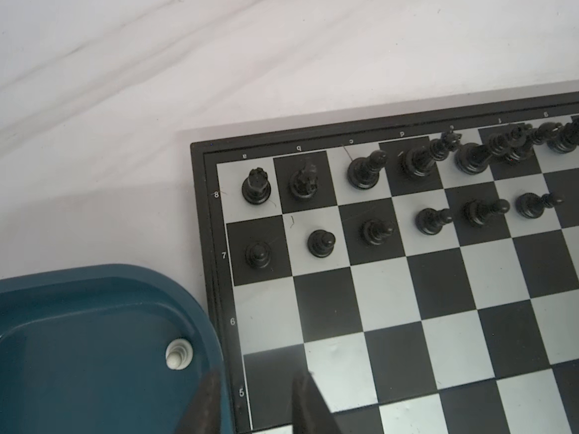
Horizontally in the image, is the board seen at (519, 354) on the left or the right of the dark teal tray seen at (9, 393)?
Right.
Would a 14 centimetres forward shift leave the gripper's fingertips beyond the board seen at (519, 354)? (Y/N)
Y.
